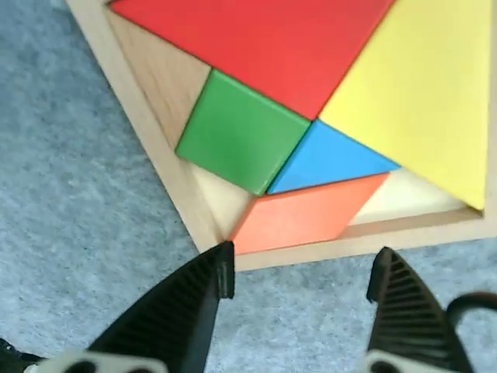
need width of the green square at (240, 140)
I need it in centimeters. 3.6 cm
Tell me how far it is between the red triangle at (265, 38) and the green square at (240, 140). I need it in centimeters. 3.4 cm
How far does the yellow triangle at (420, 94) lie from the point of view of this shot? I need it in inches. 4.2 in
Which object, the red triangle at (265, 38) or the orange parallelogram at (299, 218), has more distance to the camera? The orange parallelogram
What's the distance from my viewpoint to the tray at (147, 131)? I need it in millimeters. 126 mm
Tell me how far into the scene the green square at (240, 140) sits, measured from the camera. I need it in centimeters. 12.2 cm
